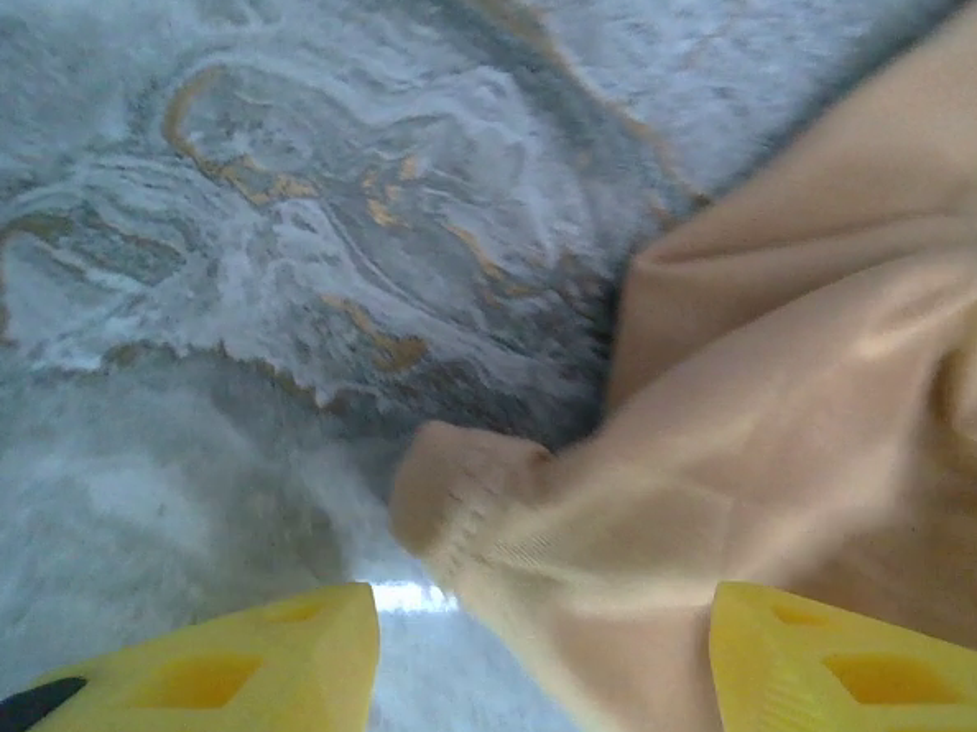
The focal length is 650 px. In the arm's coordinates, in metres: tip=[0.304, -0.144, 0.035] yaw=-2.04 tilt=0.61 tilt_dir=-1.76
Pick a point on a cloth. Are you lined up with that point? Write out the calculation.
Cloth: pixel (828, 428)
Spot straight below the gripper: (543, 618)
Error right in the image ~ 0.048 m
Error up in the image ~ 0.023 m
Image right, in the arm's axes = (cos(yaw), sin(yaw)) = (cos(-2.04), sin(-2.04)) = (-0.452, -0.892)
Image up, in the arm's axes = (-sin(yaw), cos(yaw)) = (0.892, -0.452)
Move = error right * image right + error up * image up = 0.048 * (-0.452, -0.892) + 0.023 * (0.892, -0.452) = (-0.001, -0.053) m
Target = tip + move = (0.304, -0.144) + (-0.001, -0.053) = (0.303, -0.197) m
Length of the move = sqrt((-0.001)**2 + (-0.053)**2) = 0.053 m
Lined up (within 0.02 m)? 0.053 >= 0.02, so no
